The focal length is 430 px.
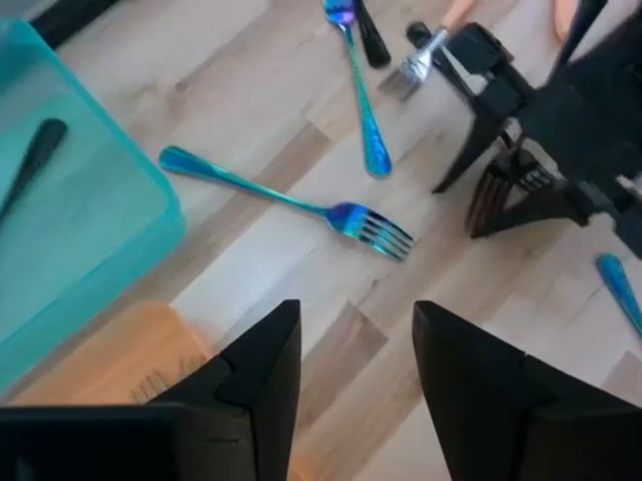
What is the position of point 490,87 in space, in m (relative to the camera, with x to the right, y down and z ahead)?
(0.105, -0.095, 0.270)

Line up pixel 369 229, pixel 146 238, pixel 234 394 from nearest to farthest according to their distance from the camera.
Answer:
1. pixel 234 394
2. pixel 146 238
3. pixel 369 229

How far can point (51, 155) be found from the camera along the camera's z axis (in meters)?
0.338

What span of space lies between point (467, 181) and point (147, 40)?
0.292 metres

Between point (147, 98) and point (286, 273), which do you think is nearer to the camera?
point (286, 273)

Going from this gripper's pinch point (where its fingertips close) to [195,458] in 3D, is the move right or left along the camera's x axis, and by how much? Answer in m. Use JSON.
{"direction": "left", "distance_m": 0.021}

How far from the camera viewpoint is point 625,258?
1.083ft

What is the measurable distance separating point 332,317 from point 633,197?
7.95 inches

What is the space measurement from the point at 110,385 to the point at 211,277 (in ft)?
0.331

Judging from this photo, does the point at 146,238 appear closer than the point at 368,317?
Yes

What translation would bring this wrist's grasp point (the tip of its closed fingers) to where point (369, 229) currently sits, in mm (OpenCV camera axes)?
(26, -28, 204)

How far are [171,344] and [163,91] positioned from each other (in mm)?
205

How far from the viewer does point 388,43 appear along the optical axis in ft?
1.227

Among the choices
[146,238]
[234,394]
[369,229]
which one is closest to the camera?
[234,394]

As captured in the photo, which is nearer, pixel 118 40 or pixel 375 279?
pixel 375 279

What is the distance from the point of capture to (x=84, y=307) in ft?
0.945

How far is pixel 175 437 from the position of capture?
3.6 cm

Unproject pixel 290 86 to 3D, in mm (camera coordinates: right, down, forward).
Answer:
(-25, -128, 361)

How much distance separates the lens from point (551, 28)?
0.382 m

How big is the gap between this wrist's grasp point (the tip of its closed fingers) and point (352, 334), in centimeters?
20.7

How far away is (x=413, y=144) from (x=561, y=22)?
0.180 meters

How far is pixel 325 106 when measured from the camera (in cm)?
35.7

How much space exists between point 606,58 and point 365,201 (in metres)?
0.172

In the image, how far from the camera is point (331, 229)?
0.329 meters

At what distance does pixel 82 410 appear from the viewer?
0.116 ft

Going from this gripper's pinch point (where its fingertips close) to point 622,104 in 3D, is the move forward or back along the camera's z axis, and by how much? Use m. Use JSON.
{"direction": "forward", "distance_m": 0.104}

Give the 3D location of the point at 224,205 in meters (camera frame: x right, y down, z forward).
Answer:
(-0.074, -0.027, 0.332)
